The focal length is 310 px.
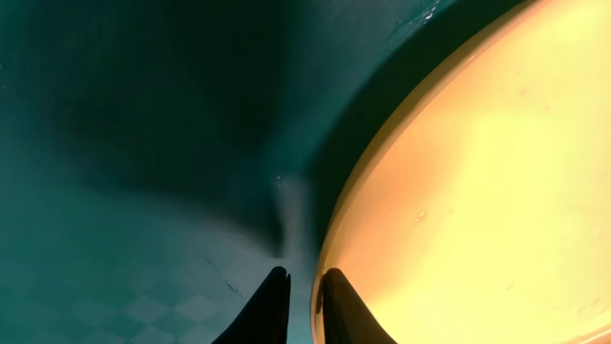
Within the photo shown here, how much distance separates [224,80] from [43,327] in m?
0.110

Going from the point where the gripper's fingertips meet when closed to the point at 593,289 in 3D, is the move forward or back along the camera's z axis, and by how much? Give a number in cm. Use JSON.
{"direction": "forward", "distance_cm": 2.3}

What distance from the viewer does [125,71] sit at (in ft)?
0.236

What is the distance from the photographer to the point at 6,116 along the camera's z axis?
0.241 ft

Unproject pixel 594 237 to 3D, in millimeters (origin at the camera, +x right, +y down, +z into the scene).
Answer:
(101, 23, 108)

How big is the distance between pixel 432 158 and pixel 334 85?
1.41 inches

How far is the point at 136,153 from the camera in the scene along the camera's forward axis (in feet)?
0.268

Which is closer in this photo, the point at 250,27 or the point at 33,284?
the point at 250,27

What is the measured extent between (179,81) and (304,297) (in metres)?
0.085

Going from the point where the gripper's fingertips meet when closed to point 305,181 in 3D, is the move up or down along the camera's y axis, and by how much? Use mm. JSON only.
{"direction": "up", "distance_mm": 31}

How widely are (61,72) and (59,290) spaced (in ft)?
0.238

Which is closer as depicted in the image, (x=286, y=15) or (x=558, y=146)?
(x=286, y=15)

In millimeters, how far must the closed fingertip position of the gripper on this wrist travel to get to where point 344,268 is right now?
15

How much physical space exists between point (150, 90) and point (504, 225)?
11.3cm

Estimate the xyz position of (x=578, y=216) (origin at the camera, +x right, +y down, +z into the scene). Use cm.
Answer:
(9.1, 1.5, 10.3)

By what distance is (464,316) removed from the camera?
0.118 meters

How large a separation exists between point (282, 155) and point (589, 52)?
0.085 metres

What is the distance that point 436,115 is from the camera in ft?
0.273

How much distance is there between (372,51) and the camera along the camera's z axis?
0.247 ft

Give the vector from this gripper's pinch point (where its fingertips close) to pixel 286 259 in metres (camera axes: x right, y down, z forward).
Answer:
(-0.006, -0.004, 0.010)

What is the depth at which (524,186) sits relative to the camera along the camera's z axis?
9.6cm

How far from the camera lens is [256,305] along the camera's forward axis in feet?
0.225

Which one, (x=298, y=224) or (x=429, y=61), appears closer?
(x=429, y=61)

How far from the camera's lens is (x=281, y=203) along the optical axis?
9.4 cm

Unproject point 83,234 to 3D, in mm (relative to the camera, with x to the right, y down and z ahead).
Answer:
(-67, 18, 92)
